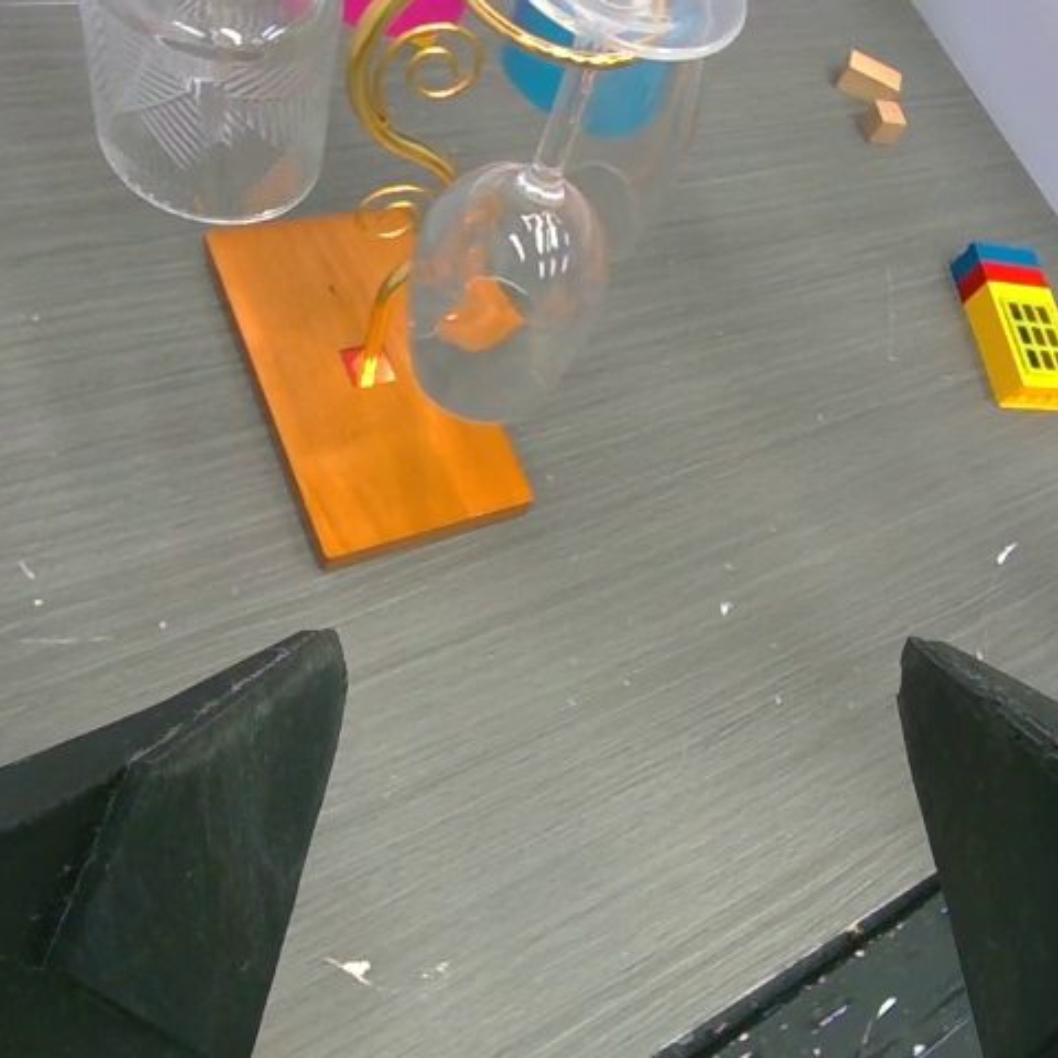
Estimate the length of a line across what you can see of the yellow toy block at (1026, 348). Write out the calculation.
Real size ≈ 10.5 cm
Endpoints: (1004, 283), (1047, 408)
Apparent size = sqrt((1047 - 1004)^2 + (408 - 283)^2) = 132 px
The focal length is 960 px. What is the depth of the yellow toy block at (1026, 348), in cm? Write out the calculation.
Depth = focal length * real size / apparent size = 960 * 10.5 / 132 = 76.4 cm
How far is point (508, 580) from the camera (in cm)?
53.7
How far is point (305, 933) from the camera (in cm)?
43.2
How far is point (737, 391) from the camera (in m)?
0.652
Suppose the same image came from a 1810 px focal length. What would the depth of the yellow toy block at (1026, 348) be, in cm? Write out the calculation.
Depth = focal length * real size / apparent size = 1810 * 10.5 / 132 = 144.0 cm
